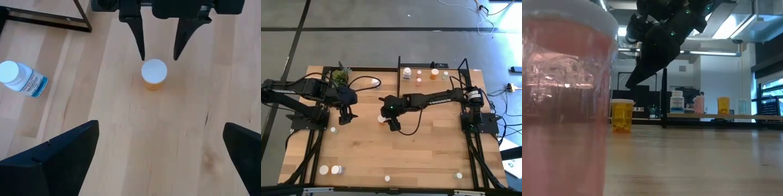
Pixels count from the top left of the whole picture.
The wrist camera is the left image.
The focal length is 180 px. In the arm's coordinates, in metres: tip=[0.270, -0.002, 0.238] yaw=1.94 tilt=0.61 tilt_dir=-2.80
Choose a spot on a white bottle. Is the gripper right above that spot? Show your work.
White bottle: at (22, 79)
Going straight down, the gripper lands at: (149, 141)
Gap right in the image ~ -0.225 m
Gap up in the image ~ 0.104 m
Image right, in the arm's axes = (cos(yaw), sin(yaw)) = (cos(1.94), sin(1.94)) = (-0.361, 0.933)
Image up, in the arm's axes = (-sin(yaw), cos(yaw)) = (-0.933, -0.361)
Move = gap right * image right + gap up * image up = -0.225 * (-0.361, 0.933) + 0.104 * (-0.933, -0.361) = (-0.016, -0.247) m
Target = tip + move = (0.270, -0.002) + (-0.016, -0.247) = (0.254, -0.249) m
Length of the move = sqrt((-0.016)**2 + (-0.247)**2) = 0.248 m
Lined up (within 0.02 m)? 0.248 >= 0.02, so no
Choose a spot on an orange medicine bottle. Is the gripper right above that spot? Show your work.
Orange medicine bottle: at (154, 74)
Going straight down, the gripper lands at: (149, 141)
Gap right in the image ~ 0.007 m
Gap up in the image ~ 0.112 m
Image right, in the arm's axes = (cos(yaw), sin(yaw)) = (cos(1.94), sin(1.94)) = (-0.361, 0.933)
Image up, in the arm's axes = (-sin(yaw), cos(yaw)) = (-0.933, -0.361)
Move = gap right * image right + gap up * image up = 0.007 * (-0.361, 0.933) + 0.112 * (-0.933, -0.361) = (-0.107, -0.034) m
Target = tip + move = (0.270, -0.002) + (-0.107, -0.034) = (0.163, -0.036) m
Length of the move = sqrt((-0.107)**2 + (-0.034)**2) = 0.112 m
Lined up (within 0.02 m)? 0.112 >= 0.02, so no
